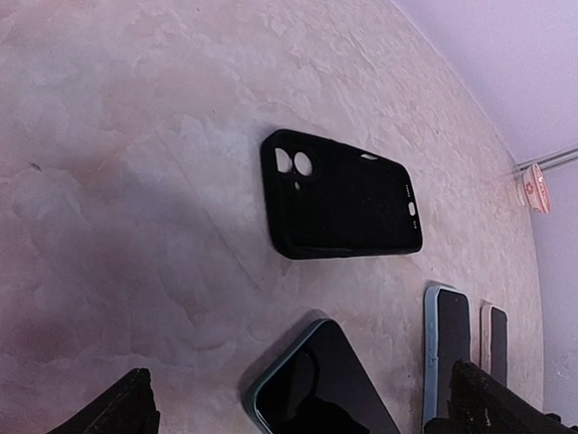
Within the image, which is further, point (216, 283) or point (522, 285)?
point (522, 285)

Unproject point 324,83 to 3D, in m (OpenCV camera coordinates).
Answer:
(0.028, -0.106, 0.263)

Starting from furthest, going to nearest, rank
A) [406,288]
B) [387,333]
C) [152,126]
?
[406,288], [387,333], [152,126]

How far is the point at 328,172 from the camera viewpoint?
22.8 centimetres

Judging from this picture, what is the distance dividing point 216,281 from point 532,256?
742mm

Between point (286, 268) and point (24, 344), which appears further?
point (286, 268)

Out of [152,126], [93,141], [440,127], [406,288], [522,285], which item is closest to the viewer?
[93,141]

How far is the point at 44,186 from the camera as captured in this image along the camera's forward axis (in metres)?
0.119

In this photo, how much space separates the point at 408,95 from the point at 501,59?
35.3 cm

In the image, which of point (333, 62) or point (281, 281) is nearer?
point (281, 281)

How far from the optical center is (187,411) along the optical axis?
0.436 feet

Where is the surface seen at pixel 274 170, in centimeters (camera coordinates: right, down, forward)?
(-0.8, -2.6, 19.7)

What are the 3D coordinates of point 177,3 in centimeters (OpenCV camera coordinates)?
(-7.1, -13.4, 18.6)

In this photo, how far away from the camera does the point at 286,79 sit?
233mm

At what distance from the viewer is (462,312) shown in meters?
0.293

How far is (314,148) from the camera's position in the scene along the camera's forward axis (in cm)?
22.5

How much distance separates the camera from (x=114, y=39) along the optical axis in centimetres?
15.3

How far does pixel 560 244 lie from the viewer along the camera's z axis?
27.04 inches

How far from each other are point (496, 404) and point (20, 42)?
0.225 m

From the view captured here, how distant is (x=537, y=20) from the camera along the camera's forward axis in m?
0.437

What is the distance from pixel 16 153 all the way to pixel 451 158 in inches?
17.03

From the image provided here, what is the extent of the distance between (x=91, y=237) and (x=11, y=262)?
0.117 feet

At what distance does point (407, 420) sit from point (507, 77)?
654mm
